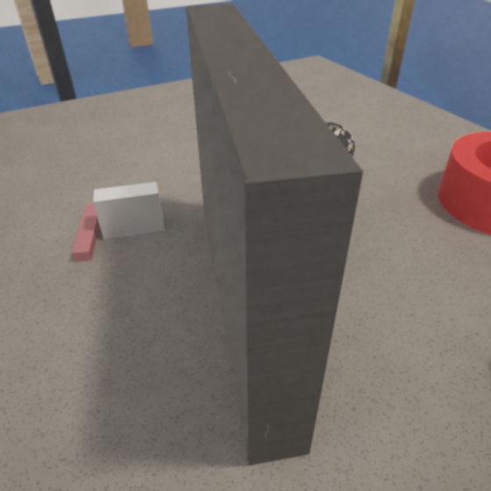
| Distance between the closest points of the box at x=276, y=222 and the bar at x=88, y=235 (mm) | 96 |
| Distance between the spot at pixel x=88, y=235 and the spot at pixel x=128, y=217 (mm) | 37 |
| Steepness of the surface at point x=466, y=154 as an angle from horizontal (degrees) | 0 |
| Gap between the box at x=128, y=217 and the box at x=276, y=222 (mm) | 37 |
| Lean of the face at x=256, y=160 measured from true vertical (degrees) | 90 |
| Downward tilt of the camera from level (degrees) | 40 |
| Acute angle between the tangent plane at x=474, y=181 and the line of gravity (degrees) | 1 |
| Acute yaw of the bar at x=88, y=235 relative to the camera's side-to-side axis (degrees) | 83 |
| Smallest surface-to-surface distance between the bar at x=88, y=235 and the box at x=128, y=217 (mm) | 5 |
